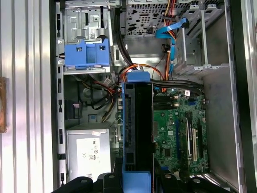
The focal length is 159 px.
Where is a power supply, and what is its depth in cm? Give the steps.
Pixel: (88, 151)
Opposite edges: (68, 156), (110, 154)
Span in pixels = √((110 - 68)² + (156 - 154)²) = 42 px
True span ≈ 7.8 cm
Depth = focal length × true span / span in pixels = 159 × 7.8 / 42 = 29.5 cm
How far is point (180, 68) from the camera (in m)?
0.353
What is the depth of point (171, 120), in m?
0.437
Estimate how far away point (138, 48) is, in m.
0.466
